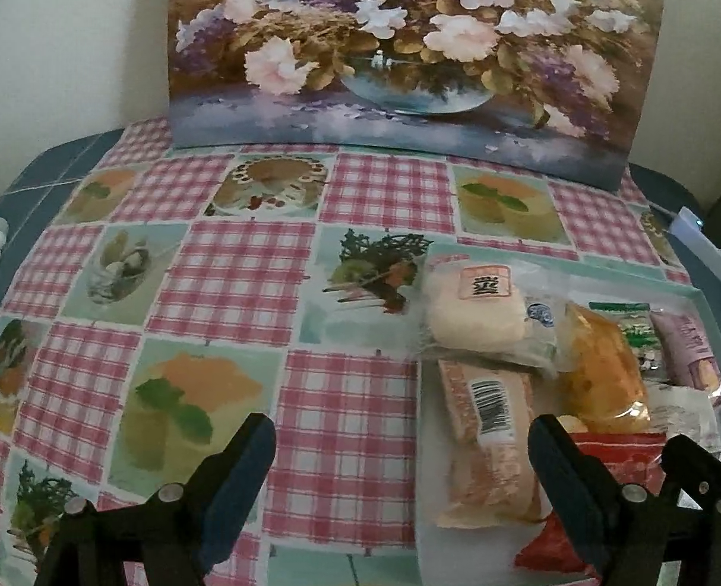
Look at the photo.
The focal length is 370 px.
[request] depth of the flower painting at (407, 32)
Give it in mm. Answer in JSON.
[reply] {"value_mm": 317}
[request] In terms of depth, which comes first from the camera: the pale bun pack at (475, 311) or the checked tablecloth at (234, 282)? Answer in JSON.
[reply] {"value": "pale bun pack"}
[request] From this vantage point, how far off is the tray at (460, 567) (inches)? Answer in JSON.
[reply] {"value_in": 6.1}
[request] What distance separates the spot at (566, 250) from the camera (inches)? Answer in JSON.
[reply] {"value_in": 12.1}
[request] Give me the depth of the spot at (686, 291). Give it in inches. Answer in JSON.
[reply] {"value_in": 9.9}
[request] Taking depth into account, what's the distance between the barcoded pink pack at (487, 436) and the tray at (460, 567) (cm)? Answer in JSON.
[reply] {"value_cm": 8.0}
